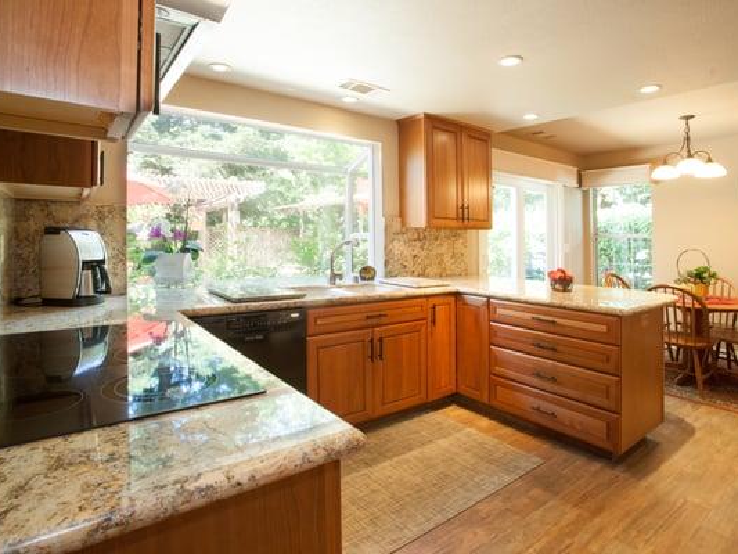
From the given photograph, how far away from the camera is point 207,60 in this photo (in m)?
2.41

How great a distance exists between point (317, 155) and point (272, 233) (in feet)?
2.37

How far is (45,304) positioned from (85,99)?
6.02ft

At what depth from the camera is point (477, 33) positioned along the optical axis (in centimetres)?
211

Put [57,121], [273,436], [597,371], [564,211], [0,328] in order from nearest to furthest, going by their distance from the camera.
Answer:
[273,436] < [57,121] < [0,328] < [597,371] < [564,211]

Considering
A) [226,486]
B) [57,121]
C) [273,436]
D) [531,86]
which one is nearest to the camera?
[226,486]

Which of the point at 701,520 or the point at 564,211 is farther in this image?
the point at 564,211

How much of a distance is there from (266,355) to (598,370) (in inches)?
70.3

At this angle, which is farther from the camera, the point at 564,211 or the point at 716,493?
the point at 564,211

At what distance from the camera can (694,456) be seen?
2375 mm

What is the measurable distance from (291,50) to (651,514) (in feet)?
9.28

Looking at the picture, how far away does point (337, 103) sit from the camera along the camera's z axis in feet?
10.3

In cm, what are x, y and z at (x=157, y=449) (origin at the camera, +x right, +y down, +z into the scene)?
(-32, 26, 66)

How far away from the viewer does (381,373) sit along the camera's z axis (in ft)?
9.09

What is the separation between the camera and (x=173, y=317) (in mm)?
1791

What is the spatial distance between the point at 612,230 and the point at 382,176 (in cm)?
351

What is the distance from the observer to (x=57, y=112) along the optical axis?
31.4 inches

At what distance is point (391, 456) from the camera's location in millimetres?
2427

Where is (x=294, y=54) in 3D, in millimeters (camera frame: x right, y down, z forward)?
(-407, -1212, 2347)

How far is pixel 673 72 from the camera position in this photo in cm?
255

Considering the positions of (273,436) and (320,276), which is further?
(320,276)

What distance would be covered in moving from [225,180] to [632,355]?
2.69m

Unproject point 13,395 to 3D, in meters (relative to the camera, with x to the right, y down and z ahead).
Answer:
(-0.76, 0.25, 0.93)
